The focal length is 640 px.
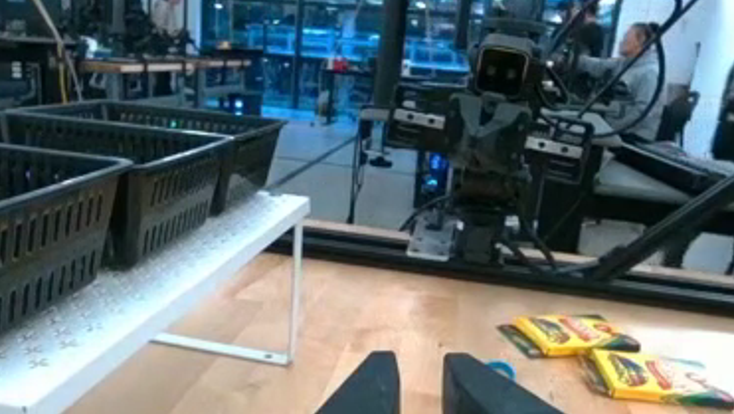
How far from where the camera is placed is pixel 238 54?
13.759 ft

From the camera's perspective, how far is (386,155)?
1.327 m

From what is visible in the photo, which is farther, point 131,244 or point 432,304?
point 432,304

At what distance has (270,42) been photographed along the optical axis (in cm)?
421.5

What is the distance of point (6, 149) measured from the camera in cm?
27.0

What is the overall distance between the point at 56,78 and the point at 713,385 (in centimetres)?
399.7

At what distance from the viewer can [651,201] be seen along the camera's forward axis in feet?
3.564

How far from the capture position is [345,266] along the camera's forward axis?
2.504 ft

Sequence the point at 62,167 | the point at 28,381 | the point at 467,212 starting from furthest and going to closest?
1. the point at 467,212
2. the point at 62,167
3. the point at 28,381

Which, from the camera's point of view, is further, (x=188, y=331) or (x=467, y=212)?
(x=467, y=212)

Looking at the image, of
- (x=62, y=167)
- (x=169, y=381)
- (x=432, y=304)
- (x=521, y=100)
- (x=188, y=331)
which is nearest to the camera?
(x=62, y=167)

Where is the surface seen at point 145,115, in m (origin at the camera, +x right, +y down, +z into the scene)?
(-0.170, -0.069, 0.498)

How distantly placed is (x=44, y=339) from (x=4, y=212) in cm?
5.0

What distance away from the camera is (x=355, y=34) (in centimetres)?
411.8

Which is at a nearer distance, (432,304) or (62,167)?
(62,167)

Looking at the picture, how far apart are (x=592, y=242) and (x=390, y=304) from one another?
1.931 feet

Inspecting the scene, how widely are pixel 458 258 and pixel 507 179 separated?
0.110 m

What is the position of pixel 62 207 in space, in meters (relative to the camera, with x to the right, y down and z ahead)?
(-0.110, 0.000, 0.230)

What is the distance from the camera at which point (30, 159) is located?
0.886ft

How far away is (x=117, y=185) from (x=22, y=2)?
4.114 metres

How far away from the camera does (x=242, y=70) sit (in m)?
4.273

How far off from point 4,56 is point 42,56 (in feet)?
0.641

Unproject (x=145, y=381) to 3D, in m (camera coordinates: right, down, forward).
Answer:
(-0.165, 0.130, 0.466)
